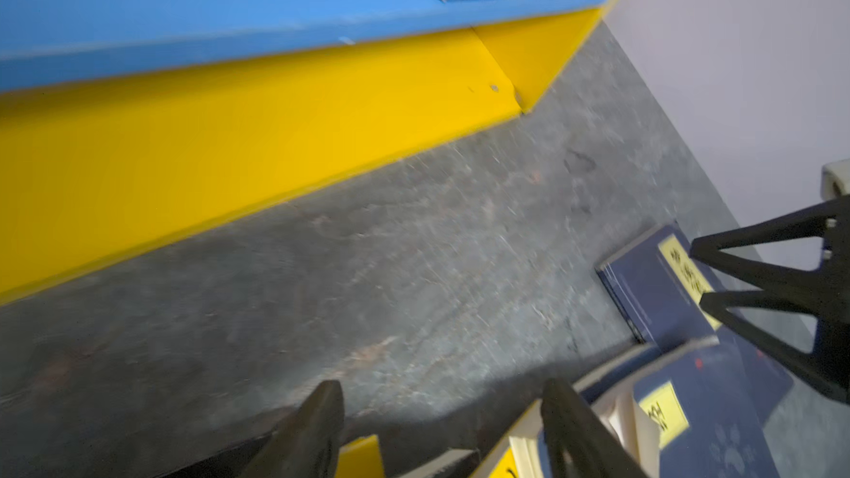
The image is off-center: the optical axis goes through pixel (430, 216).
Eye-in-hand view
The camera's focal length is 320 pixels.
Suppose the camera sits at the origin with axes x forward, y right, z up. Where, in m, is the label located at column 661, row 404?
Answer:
(0.253, 0.174, -0.140)
